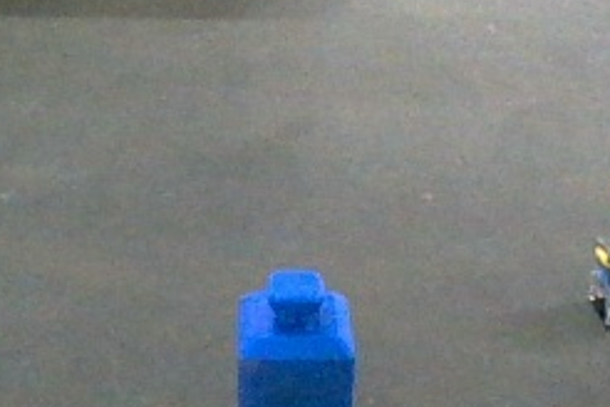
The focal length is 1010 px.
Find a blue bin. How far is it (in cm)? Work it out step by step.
Location: (298, 336)
Edge pixels: (239, 380), (353, 380)
Span in pixels = 353 - 239 = 114 px
Real span: about 4.4 cm
Distance = focal length * real span / span in pixels = 1010 * 4.4 / 114 = 39.0 cm
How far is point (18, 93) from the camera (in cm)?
83.7
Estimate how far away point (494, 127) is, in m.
0.790
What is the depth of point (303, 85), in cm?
86.2
